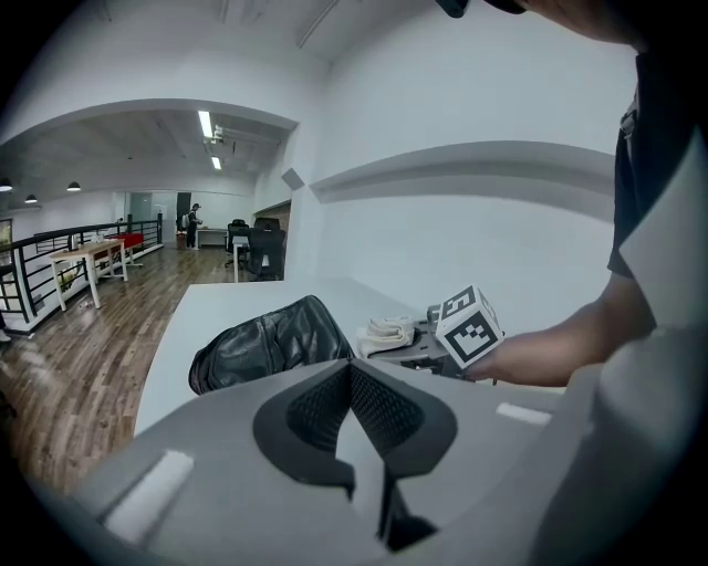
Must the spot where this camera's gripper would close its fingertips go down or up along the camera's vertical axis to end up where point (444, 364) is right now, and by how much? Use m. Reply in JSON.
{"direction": "down", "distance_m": 0.056}

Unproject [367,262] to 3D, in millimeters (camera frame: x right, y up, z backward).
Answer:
(118, 117, -1103)

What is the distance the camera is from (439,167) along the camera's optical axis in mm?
670

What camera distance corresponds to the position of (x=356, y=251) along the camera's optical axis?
1186mm

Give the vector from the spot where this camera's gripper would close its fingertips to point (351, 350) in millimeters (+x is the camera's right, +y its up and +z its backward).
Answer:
(-6, -69, -164)

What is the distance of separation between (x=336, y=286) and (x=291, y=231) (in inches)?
42.07

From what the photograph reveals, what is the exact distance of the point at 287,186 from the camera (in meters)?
2.172

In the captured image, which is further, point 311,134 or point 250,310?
point 311,134

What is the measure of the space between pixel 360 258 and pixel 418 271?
0.455 meters

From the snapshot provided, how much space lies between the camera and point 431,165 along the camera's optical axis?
0.689 m

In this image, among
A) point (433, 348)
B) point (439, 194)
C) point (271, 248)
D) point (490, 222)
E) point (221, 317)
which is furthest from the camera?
point (271, 248)

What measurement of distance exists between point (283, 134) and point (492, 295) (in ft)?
13.060

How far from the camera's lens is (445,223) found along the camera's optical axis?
27.30 inches

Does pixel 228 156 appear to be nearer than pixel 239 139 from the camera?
No

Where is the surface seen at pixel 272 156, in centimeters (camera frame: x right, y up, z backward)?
(-179.7, 288.0, -316.0)

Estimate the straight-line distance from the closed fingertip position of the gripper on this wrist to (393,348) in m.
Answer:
0.155

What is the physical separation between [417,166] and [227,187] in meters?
5.876

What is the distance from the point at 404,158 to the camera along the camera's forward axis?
0.686 meters

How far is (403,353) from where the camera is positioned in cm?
22.6

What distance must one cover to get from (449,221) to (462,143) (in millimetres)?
336

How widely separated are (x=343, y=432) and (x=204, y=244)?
640.2 cm

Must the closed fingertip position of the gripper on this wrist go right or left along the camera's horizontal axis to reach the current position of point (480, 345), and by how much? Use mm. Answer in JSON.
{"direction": "right", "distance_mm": 147}

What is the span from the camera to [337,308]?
0.712 m

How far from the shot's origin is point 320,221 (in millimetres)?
1581

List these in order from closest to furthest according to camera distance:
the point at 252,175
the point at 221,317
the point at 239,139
the point at 221,317 → the point at 239,139 → the point at 252,175

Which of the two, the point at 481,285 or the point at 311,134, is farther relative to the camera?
the point at 311,134

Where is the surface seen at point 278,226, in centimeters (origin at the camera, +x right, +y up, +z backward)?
(-95.5, 71.9, -206.7)
